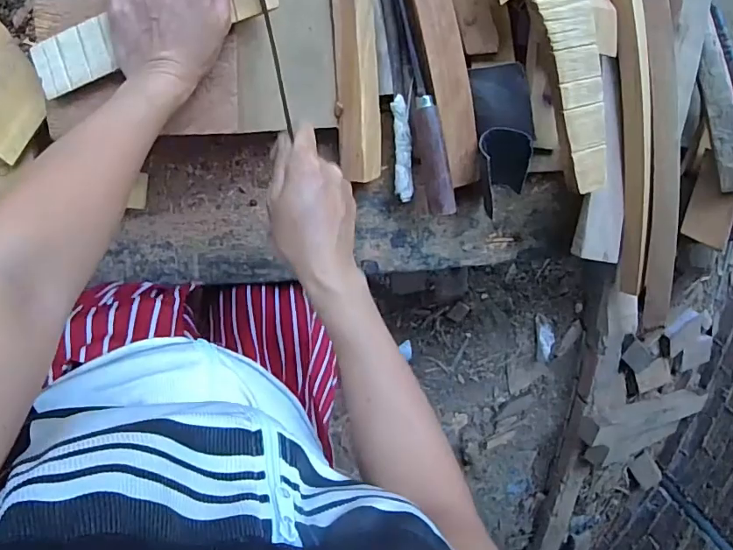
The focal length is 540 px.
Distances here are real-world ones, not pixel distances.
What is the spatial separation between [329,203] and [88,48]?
23.2cm

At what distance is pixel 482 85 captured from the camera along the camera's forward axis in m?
0.61

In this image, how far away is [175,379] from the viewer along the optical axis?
1.205 feet

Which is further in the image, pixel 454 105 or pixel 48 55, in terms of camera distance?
pixel 454 105

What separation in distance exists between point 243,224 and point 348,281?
0.25 metres

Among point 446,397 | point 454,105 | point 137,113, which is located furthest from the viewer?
point 446,397

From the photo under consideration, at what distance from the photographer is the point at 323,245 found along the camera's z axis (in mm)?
412

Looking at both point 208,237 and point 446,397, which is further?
point 446,397

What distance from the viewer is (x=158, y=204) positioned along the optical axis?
58.4 cm

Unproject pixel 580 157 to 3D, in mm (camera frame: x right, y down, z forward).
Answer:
(249, -124, 568)

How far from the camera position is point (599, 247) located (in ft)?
2.16

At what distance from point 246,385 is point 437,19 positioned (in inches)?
17.14

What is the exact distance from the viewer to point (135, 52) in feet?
1.16

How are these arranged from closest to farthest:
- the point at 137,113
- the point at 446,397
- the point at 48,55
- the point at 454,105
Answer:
the point at 137,113 < the point at 48,55 < the point at 454,105 < the point at 446,397

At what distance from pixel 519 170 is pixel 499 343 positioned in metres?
0.98

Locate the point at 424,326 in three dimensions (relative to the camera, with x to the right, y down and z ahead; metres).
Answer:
(0.160, 0.140, 1.461)

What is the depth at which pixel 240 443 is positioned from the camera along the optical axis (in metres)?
0.23

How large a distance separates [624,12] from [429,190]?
0.34 meters

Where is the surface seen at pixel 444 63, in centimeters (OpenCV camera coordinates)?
(9.6, -23.4, 57.5)

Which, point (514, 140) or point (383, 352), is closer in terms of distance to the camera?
point (383, 352)

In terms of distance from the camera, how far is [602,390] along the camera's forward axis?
1.63 metres

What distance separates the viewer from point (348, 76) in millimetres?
549

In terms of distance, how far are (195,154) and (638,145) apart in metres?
0.55
